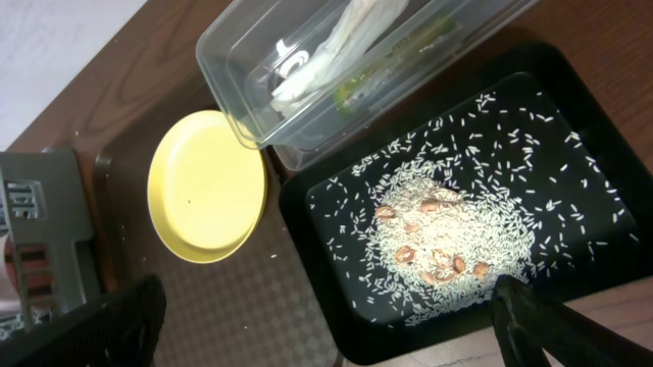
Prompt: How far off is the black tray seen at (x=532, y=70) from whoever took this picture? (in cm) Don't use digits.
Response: twenty-eight centimetres

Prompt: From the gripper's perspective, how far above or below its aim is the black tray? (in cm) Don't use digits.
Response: four centimetres up

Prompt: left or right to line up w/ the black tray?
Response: right

